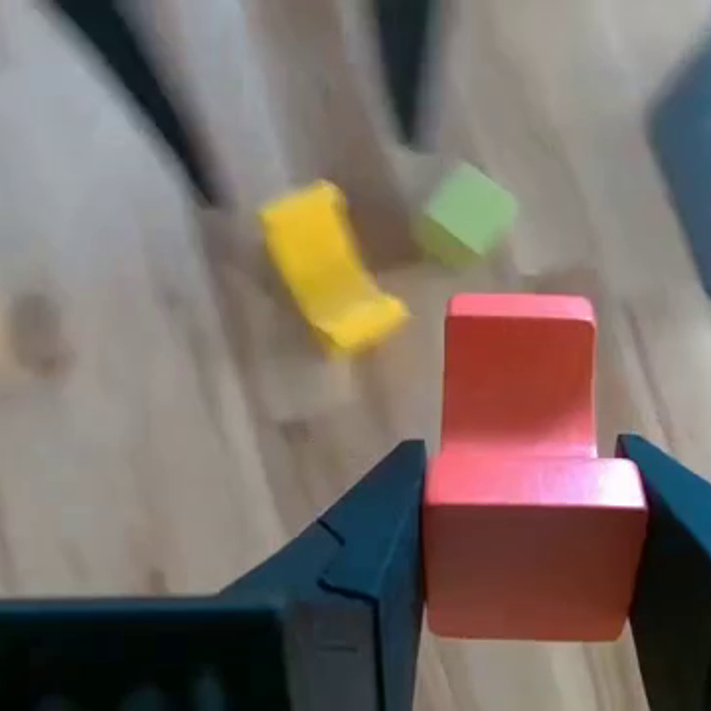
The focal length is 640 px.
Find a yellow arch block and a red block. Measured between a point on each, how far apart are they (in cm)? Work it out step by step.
Yellow arch block: at (354, 313), depth ≈ 24.9 cm
Red block: at (534, 506), depth ≈ 8.3 cm
Difference across the image ≈ 6.1 cm
Depth difference = 24.9 - 8.3 = 16.6 cm
Distance = √(difference across the image² + depth difference²) = √(6.1² + 16.6²) = 17.7 cm
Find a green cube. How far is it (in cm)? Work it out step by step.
Position in the image: (469, 216)
Edges: (437, 256), (493, 182)
Span in pixels = √((493 - 437)² + (256 - 182)²) = 93 px
Physical span ≈ 3.9 cm
Distance from the camera = focal length · physical span / span in pixels = 640 · 3.9 / 93 = 26.8 cm
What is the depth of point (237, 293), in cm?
26.2
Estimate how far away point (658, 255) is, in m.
0.321
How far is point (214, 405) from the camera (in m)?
0.252
